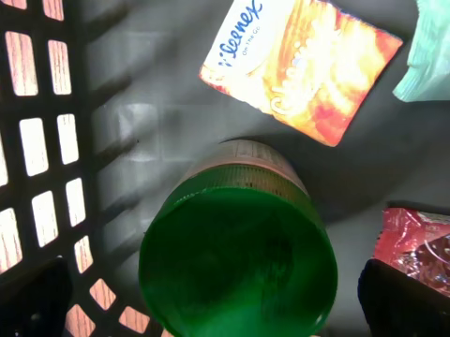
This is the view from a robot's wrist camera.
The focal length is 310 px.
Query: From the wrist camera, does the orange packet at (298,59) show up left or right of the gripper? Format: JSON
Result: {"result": "right"}
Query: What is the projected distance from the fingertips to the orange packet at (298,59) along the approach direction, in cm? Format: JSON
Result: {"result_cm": 6.5}
